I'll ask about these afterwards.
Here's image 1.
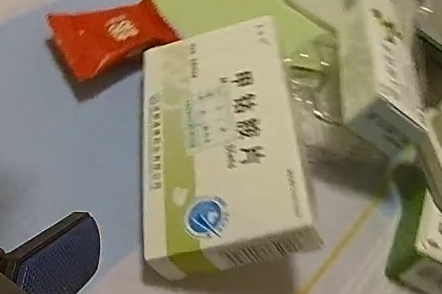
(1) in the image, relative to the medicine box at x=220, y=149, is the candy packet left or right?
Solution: left
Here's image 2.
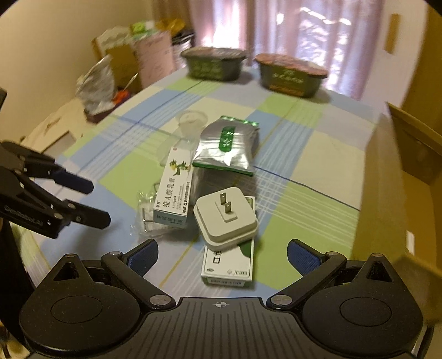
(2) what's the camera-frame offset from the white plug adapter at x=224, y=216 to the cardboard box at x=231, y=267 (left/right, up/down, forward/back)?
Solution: 0.7 centimetres right; 5.6 centimetres down; 0.5 centimetres back
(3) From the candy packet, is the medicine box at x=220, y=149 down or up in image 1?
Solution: down
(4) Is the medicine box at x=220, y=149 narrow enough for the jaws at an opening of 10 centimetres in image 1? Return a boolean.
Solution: true
